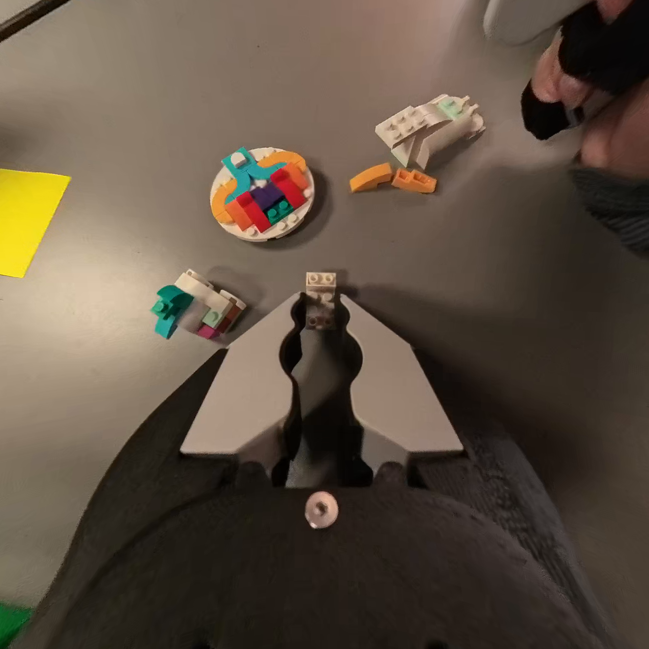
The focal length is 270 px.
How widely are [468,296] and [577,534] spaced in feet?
0.38

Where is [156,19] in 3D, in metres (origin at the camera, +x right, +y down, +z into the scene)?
(-0.139, -0.252, 0.225)

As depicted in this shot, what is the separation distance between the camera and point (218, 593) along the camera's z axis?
0.134 feet

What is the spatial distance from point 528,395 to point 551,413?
1.2 centimetres

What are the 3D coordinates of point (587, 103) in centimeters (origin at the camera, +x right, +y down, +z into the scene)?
(12.7, -10.7, 13.2)

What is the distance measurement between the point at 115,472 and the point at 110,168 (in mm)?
219

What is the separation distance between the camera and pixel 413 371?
3.41 inches

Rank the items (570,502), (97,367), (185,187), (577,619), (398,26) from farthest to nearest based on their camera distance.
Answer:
(398,26) > (185,187) > (97,367) > (570,502) > (577,619)

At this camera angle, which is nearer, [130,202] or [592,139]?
[592,139]

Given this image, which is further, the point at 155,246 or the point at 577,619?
the point at 155,246

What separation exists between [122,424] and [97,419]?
0.01m

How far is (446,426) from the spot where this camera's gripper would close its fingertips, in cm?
9.7

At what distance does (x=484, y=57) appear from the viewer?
192 millimetres

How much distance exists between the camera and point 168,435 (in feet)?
0.22

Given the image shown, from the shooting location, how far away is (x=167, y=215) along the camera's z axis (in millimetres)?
178

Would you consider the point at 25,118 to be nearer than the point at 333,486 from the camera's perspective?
No

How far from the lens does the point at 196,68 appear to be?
0.21 m

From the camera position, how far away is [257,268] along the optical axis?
164mm

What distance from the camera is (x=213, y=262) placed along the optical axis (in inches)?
6.57

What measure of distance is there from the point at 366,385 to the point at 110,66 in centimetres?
31.7

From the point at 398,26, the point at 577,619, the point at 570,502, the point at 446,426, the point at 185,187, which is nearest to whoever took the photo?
the point at 577,619

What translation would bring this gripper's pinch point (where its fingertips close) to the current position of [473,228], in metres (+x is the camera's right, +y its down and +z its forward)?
(0.087, -0.041, 0.008)

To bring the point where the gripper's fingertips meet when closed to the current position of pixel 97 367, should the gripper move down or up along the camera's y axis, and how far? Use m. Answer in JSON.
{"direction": "down", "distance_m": 0.040}

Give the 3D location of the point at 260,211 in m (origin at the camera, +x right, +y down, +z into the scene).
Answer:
(-0.037, -0.065, 0.155)

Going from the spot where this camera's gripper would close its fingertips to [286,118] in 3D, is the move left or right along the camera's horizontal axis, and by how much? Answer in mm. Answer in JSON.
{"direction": "left", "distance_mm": 27}

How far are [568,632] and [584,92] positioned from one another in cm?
18.3

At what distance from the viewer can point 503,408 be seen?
135mm
